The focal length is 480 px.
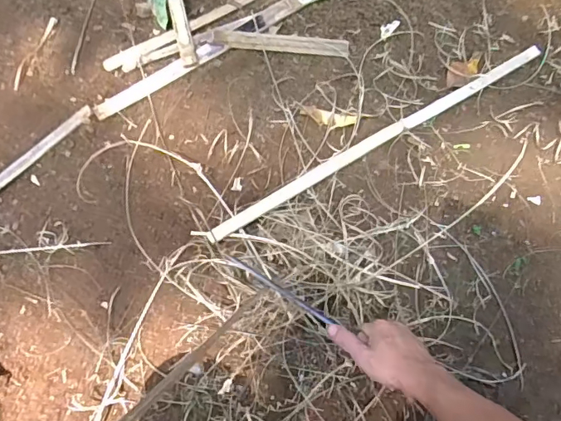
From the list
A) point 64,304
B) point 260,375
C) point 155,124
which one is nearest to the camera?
point 260,375

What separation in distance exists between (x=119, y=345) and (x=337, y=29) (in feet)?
2.18

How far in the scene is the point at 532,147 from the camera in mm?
844

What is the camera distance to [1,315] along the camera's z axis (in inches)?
31.19

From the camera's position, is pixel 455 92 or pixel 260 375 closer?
pixel 260 375

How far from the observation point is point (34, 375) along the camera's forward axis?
0.76 meters

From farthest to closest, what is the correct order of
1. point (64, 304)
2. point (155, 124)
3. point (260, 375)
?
point (155, 124) > point (64, 304) > point (260, 375)

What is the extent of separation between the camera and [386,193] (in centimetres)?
82.2

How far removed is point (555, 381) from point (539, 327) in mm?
86

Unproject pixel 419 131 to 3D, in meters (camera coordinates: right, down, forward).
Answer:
(0.250, -0.141, 0.852)

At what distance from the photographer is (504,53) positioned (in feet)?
3.00

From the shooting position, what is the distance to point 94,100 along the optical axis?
908mm

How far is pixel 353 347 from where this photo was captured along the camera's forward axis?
586mm

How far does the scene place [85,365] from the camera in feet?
2.46

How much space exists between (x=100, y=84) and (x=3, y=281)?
37.8cm

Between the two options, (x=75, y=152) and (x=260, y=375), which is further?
(x=75, y=152)

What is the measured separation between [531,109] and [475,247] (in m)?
0.30

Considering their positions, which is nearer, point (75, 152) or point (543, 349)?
point (543, 349)

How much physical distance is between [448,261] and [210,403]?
17.22 inches

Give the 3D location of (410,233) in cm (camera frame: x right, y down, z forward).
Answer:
(21.5, 3.8, 77.2)

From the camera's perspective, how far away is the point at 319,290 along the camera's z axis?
751 millimetres

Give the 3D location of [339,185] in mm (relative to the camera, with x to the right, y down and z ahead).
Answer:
(105, -42, 833)

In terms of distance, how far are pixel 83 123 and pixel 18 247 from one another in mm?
238
